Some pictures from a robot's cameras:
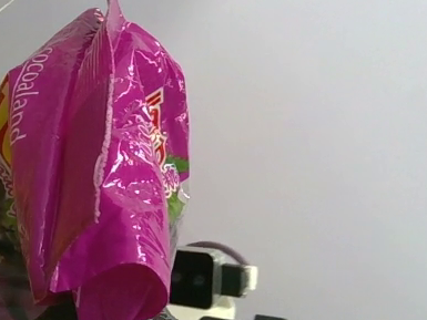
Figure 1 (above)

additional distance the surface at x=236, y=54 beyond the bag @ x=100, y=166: 27 inches.
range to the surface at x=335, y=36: 31 inches.
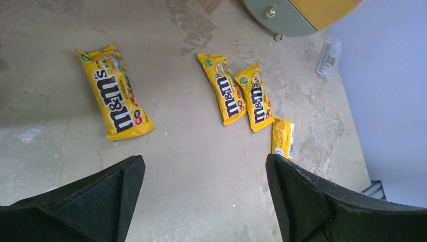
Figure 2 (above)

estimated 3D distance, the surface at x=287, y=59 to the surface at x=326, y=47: 9 inches.
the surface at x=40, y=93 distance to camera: 10 inches.
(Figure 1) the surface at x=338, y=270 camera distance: 29 inches.
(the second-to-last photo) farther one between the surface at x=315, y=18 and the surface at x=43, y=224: The surface at x=315, y=18.
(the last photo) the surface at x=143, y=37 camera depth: 13 inches.
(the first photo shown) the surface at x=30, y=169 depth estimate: 4 inches.
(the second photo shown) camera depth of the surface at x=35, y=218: 2 inches.
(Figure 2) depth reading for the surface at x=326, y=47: 27 inches.
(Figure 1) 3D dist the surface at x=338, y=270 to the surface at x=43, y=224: 28 inches.
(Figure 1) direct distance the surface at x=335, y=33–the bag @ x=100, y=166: 29 inches.
